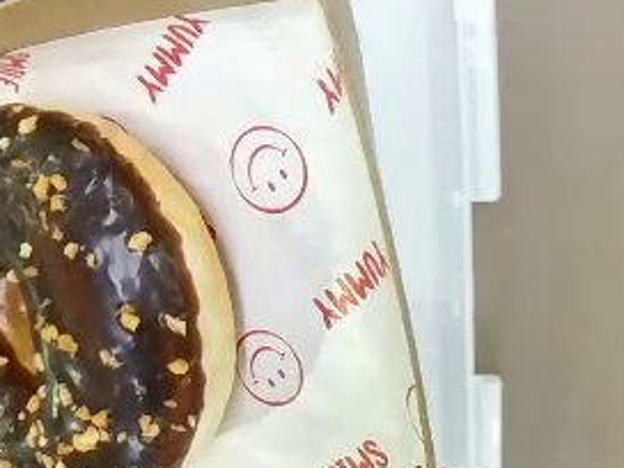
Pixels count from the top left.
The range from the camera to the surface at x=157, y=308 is 0.15 m.
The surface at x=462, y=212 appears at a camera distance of 0.42 m.
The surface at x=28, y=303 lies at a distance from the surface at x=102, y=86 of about 0.05 m.
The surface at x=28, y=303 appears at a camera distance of 0.15 m.
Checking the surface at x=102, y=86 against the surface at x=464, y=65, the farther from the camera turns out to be the surface at x=464, y=65.
